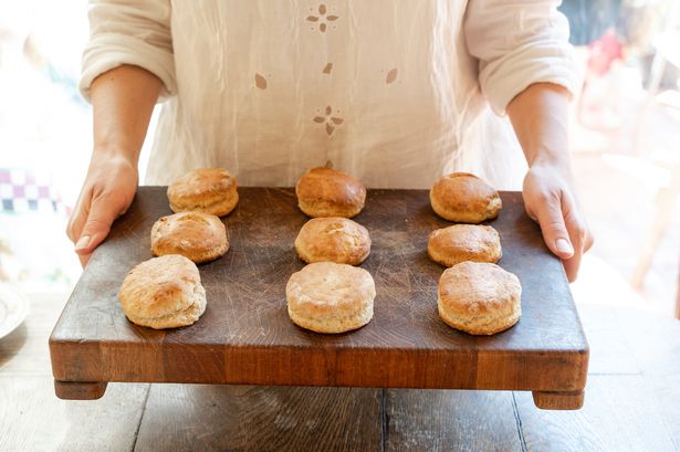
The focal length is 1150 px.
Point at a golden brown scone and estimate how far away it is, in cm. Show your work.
Position in the image: (331, 297)
Edges: (285, 297), (374, 297)
Span in pixels = 374 - 285 = 89 px
Real span ≈ 7.1 cm
Distance = focal length * real span / span in pixels = 1150 * 7.1 / 89 = 91.7 cm
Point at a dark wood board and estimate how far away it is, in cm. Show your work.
Position in the image: (306, 355)
Edges: (68, 306), (576, 315)
Span in pixels = sqrt((576 - 68)^2 + (315 - 306)^2) = 508 px
Real span ≈ 40.5 cm
Distance = focal length * real span / span in pixels = 1150 * 40.5 / 508 = 91.7 cm
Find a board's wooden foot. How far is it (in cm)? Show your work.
Position in the image: (80, 389)
Edges: (54, 389), (105, 389)
Span in pixels = 105 - 54 = 51 px
Real span ≈ 4.0 cm
Distance = focal length * real span / span in pixels = 1150 * 4.0 / 51 = 90.2 cm
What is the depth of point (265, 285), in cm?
97.4
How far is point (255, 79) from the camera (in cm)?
110.0
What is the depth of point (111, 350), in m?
0.893
